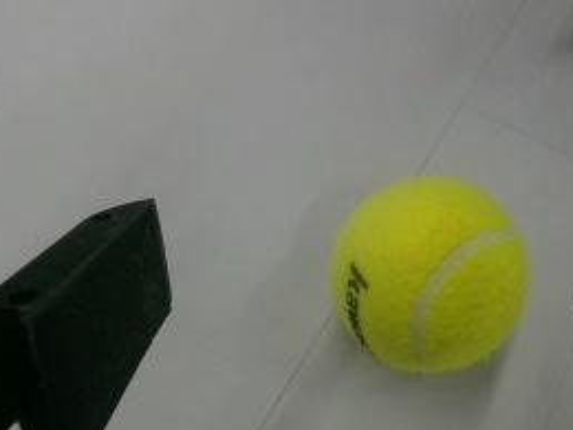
- the tennis ball est. width (meters): 0.062
- depth of the tennis ball (meters): 0.137
